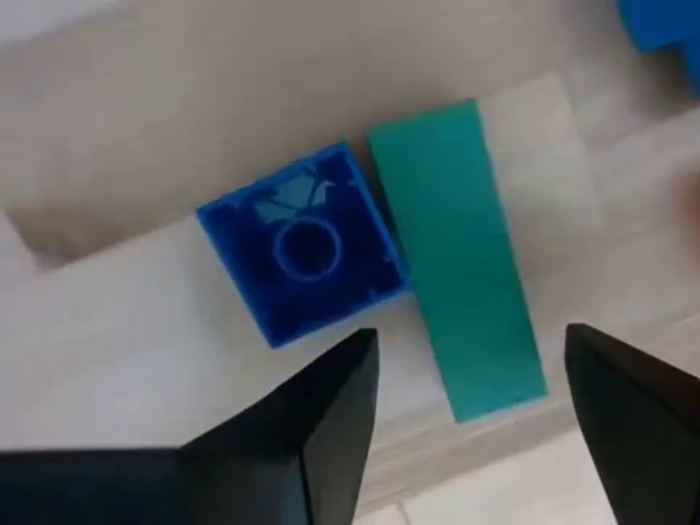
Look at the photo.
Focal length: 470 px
What is the full left/right, up/down, forward/back move of the jaws toward the green bar seen at <454, 263>?

0.003m to the left / 0.020m up / 0.001m back.

What is the full left/right, up/down, forward/back move of the jaws toward the small blue block seen at <302, 255>?

0.036m to the left / 0.022m up / 0.000m forward.

